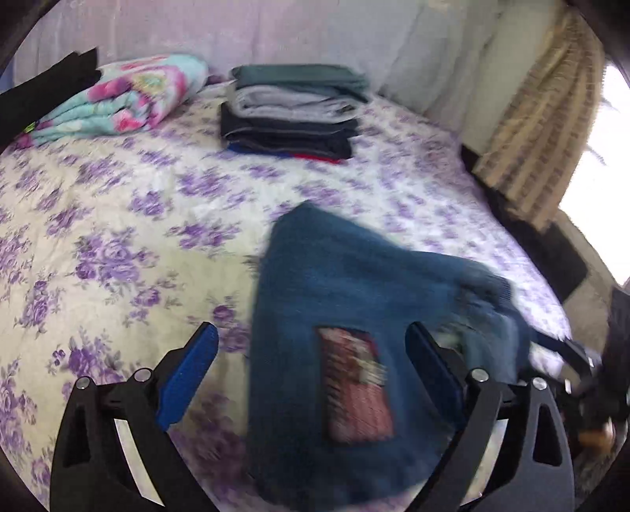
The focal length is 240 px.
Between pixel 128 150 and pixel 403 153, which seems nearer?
pixel 128 150

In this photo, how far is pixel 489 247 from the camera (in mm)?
447

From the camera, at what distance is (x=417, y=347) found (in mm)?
98

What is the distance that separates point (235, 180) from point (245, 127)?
10.6cm

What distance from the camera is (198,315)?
0.157 m

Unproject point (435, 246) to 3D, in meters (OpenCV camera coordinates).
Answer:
(0.194, -0.020, 0.346)

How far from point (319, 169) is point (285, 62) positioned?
20.10 inches

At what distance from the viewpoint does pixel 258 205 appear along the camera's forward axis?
27.5cm

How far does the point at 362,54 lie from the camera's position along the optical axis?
0.570m

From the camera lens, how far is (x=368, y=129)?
66.1 centimetres

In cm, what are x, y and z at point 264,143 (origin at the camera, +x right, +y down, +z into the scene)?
(-8.0, -19.1, 36.4)

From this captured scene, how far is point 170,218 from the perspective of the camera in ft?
0.690

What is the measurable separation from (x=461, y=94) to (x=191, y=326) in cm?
121.9

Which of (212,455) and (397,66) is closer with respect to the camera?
(212,455)

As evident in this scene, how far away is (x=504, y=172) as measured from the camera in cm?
57.9

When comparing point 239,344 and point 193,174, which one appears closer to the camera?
point 239,344

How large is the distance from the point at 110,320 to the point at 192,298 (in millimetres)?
68
